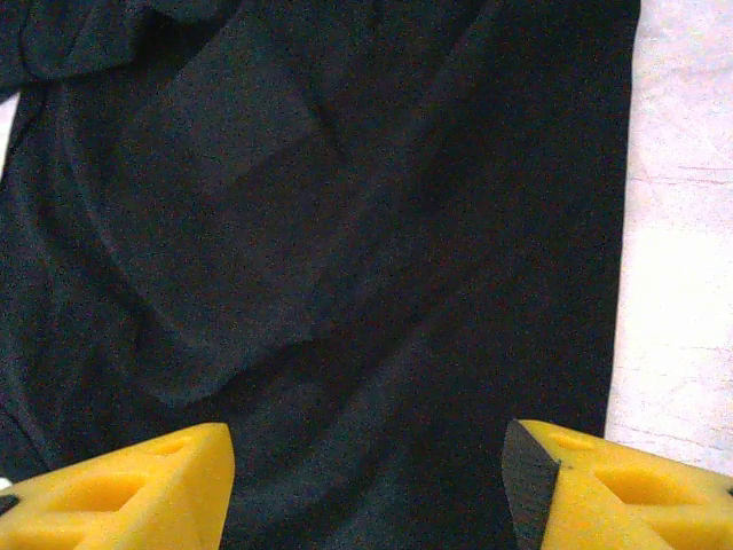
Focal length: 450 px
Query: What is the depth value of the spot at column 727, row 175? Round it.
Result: ~8 in
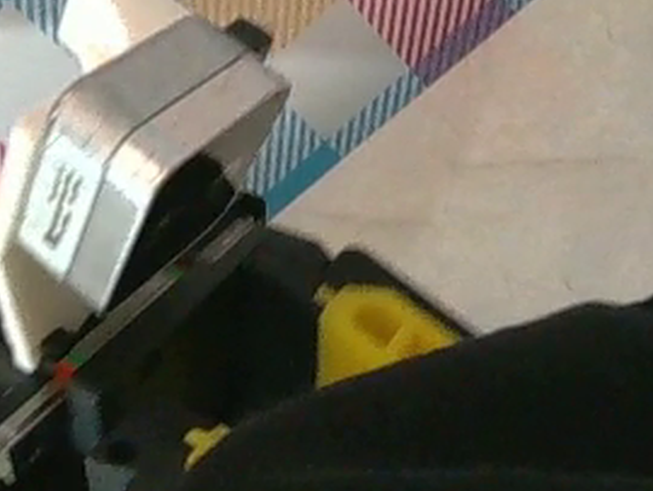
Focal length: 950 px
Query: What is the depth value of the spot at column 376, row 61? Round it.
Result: ~29 in
